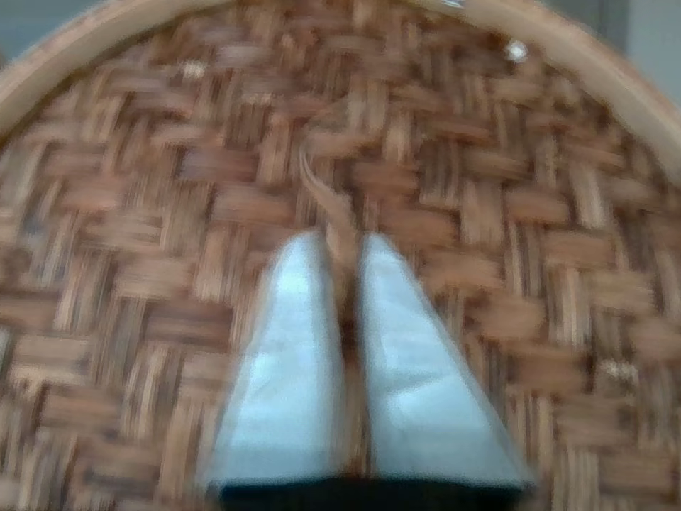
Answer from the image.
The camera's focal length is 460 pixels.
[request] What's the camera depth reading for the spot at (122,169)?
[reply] Approx. 13.9 cm.
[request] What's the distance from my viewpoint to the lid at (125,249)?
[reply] Approx. 13.1 cm.
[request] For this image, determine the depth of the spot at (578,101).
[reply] Approx. 16.4 cm.
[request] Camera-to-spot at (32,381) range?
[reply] Approx. 11.9 cm.
